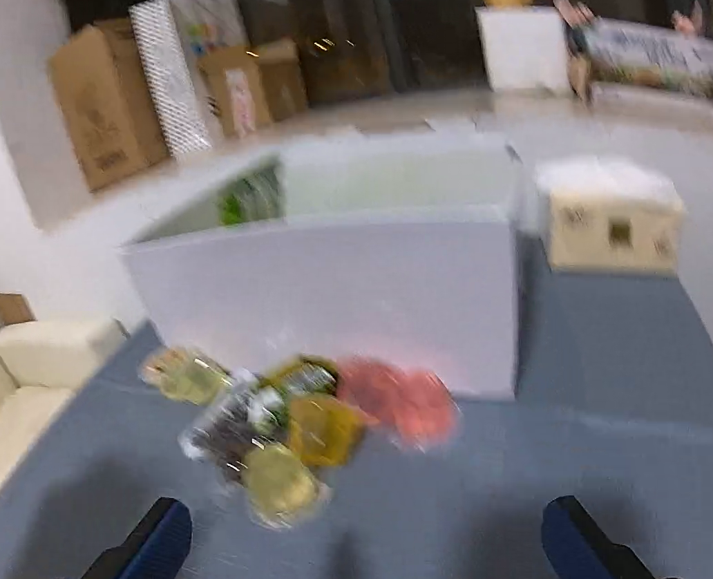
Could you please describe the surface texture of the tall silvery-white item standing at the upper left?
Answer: Bumpy, dimpled grid pattern
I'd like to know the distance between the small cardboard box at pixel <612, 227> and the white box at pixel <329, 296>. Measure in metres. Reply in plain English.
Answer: I get 0.260 metres.
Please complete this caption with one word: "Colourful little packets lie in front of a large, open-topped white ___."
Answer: Box
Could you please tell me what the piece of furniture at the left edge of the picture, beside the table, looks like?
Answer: It looks like part of a cream-coloured sofa or armchair.
